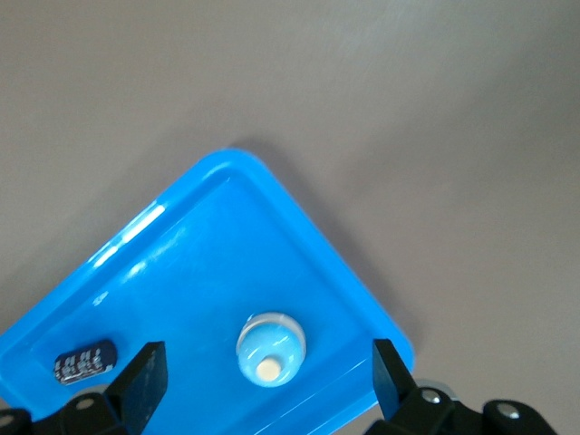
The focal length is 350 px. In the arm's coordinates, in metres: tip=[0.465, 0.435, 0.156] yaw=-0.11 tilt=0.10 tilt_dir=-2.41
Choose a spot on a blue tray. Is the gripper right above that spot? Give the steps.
Blue tray: at (222, 251)
Going straight down, the gripper lands at: (290, 251)
Gap right in the picture ≈ -0.062 m
Gap up in the picture ≈ 0.000 m
Picture right, in the arm's axes = (cos(yaw), sin(yaw)) = (cos(-0.11), sin(-0.11)) = (0.994, -0.110)
Picture up, in the arm's axes = (-sin(yaw), cos(yaw)) = (0.110, 0.994)
Move = gap right * picture right + gap up * picture up = -0.062 * (0.994, -0.110) + 0.000 * (0.110, 0.994) = (-0.062, 0.007) m
Goal = tip + move = (0.465, 0.435) + (-0.062, 0.007) = (0.403, 0.442) m
Length of the move = sqrt((-0.062)^2 + 0.007^2) = 0.062 m
Lined up (within 0.02 m)? 0.062 >= 0.02, so no
